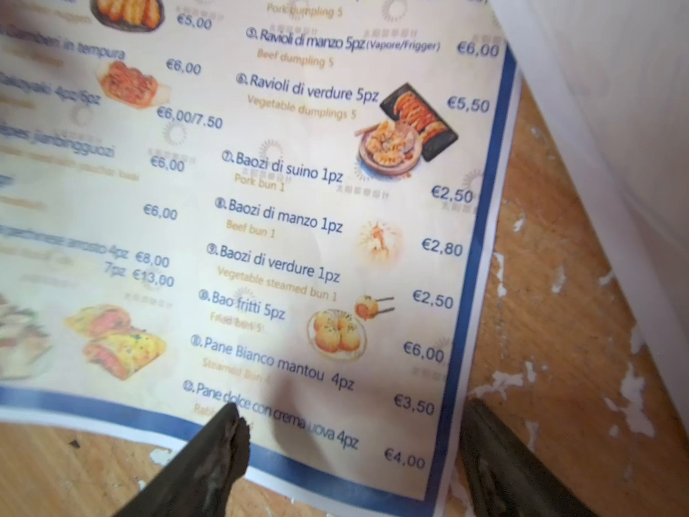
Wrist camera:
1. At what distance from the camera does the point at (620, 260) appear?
~86 mm
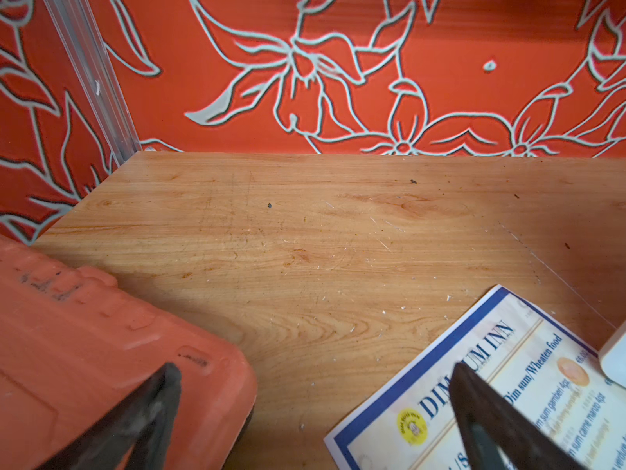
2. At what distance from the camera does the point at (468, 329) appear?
~218 mm
